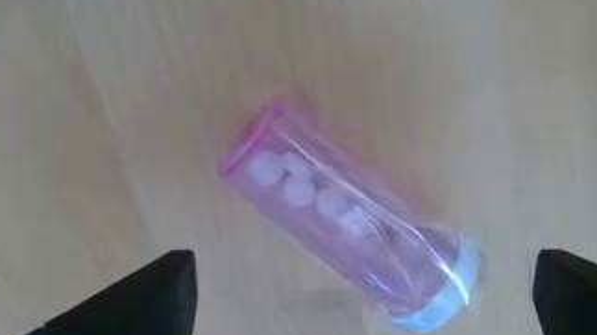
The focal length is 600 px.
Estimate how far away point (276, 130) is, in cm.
14.8
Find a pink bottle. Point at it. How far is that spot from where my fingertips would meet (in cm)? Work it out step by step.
Where the fingertips would meet: pixel (361, 290), depth: about 10.9 cm
Pink bottle: pixel (407, 258), depth: about 16.3 cm
Forward = object depth - fingertip depth = 16.3 - 10.9 = 5.4 cm
Right of the fingertips: about 1.8 cm
Down from the fingertips: about 0.1 cm
Total distance = sqrt(forward^2 + right^2 + down^2) = sqrt(5.4^2 + 1.8^2 + 0.1^2) = 5.7 cm
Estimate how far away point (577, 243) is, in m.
0.168
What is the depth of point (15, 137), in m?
0.141
